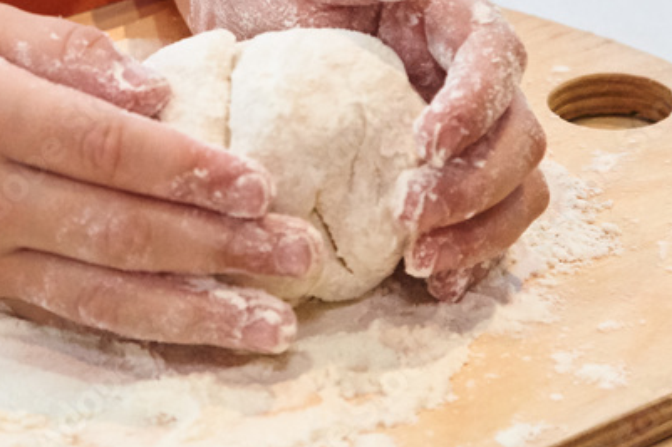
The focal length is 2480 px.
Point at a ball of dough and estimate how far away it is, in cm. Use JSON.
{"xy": [310, 136], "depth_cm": 68.7}
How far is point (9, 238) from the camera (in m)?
0.67
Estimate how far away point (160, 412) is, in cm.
64.8
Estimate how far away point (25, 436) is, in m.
0.64
